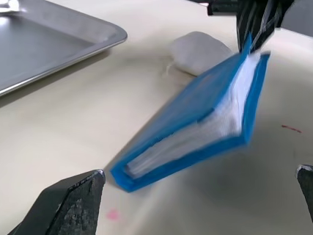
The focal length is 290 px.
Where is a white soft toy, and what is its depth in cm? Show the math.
Pixel: (199, 49)
Edge pixels: (174, 65), (216, 39)
Span in pixels = √((216 − 174)² + (65 − 39)²) = 49 px
True span ≈ 6.1 cm
Depth = focal length × true span / span in pixels = 290 × 6.1 / 49 = 36.1 cm
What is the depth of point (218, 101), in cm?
14.8
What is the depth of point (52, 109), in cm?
23.2
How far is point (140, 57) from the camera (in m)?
0.36
